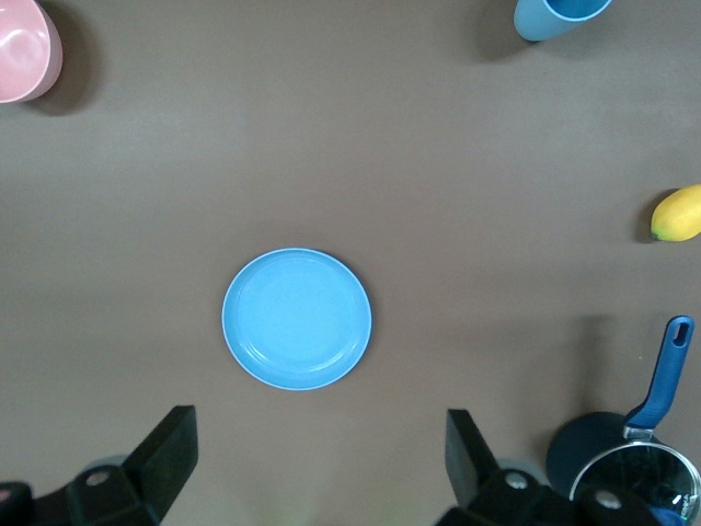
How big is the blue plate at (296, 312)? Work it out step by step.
Physical span ≈ 19.8 cm
Edges: (222, 318), (370, 318)
Apparent span = 370 − 222 = 148 px
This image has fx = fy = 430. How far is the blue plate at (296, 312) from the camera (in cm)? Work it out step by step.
Distance = focal length × physical span ÷ apparent span = 430 × 19.8 ÷ 148 = 57.5 cm
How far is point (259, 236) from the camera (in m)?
0.566
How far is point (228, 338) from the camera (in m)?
0.570
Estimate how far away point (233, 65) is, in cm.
52.8
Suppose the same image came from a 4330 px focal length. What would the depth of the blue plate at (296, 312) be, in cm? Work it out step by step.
Distance = focal length × physical span ÷ apparent span = 4330 × 19.8 ÷ 148 = 579.3 cm
